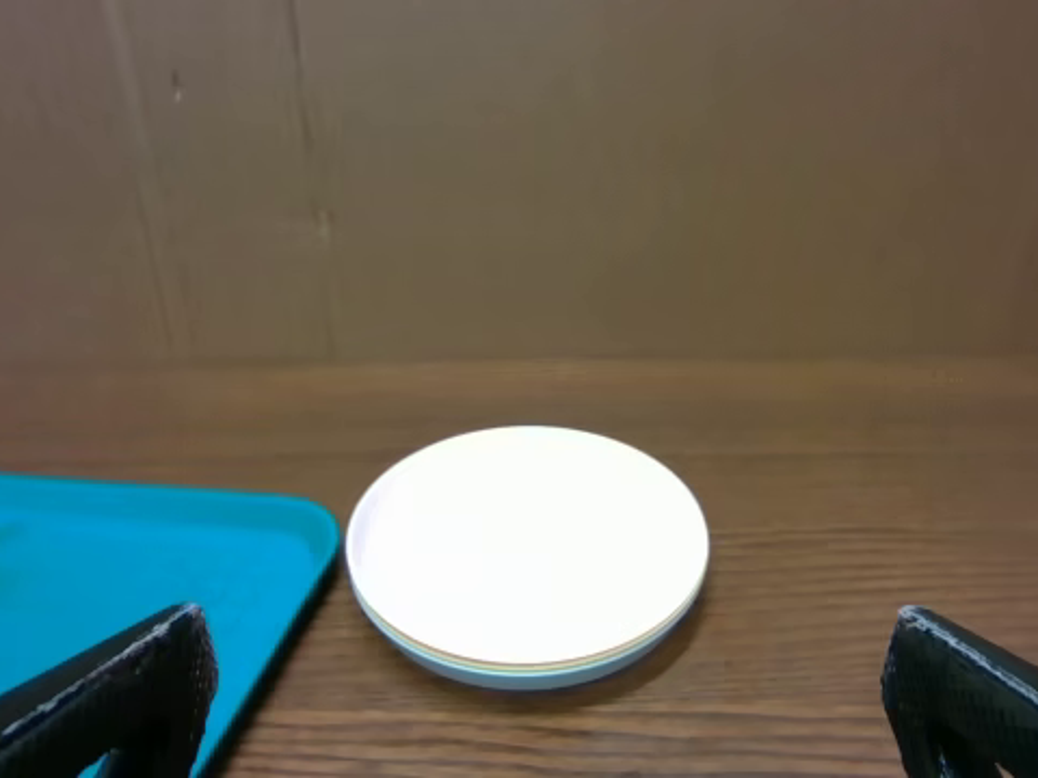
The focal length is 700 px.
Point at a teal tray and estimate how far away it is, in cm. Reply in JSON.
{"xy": [16, 562], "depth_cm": 38.4}
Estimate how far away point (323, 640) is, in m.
0.335
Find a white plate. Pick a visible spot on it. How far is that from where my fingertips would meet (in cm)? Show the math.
Where the fingertips would meet: pixel (543, 643), depth ≈ 9.5 cm
White plate: pixel (530, 541), depth ≈ 38.5 cm
Ahead = object depth − fingertip depth = 38.5 − 9.5 = 29.0 cm
Right of the fingertips ≈ -0.8 cm
Down from the fingertips ≈ 5.0 cm
Total distance = √(ahead² + right² + down²) = √(29.0² + (-0.8)² + 5.0²) = 29.4 cm
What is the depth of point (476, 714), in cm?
29.6
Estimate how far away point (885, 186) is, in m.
0.576
